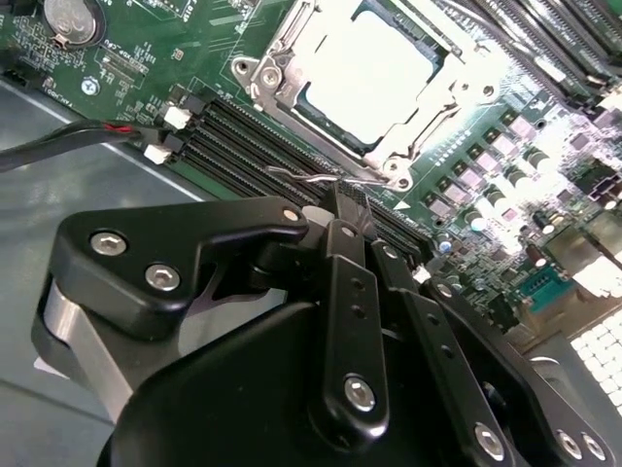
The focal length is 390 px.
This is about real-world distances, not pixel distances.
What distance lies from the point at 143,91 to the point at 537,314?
0.24 m

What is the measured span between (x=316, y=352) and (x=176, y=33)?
14.8 centimetres

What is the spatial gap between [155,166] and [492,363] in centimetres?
16.6

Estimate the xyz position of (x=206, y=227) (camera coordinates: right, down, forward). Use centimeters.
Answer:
(-2.5, -0.1, 9.3)

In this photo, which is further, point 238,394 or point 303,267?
point 303,267

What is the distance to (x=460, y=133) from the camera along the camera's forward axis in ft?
0.59

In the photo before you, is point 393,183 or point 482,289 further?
point 482,289

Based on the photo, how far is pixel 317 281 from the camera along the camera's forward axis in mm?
102

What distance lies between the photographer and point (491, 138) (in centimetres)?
17.7

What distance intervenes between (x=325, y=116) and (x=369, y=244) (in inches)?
2.78

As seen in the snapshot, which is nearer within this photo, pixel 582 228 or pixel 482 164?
pixel 482 164

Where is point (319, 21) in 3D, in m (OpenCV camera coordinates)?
(0.004, -0.082, 0.151)

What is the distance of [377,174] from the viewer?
18.9cm

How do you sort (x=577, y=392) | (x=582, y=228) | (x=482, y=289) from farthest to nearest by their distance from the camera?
(x=482, y=289)
(x=582, y=228)
(x=577, y=392)

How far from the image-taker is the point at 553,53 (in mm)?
158

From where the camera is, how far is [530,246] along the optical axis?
211 mm

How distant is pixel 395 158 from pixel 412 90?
31 mm

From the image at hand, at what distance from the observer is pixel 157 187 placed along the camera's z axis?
18.4 cm

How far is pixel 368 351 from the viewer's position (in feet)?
0.24

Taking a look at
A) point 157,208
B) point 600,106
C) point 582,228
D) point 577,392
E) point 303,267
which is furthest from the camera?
point 582,228

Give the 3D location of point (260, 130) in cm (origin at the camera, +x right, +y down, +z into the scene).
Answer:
(-2.3, -4.7, 17.8)

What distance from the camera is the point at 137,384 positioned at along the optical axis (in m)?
0.06

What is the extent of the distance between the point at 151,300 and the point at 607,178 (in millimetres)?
201
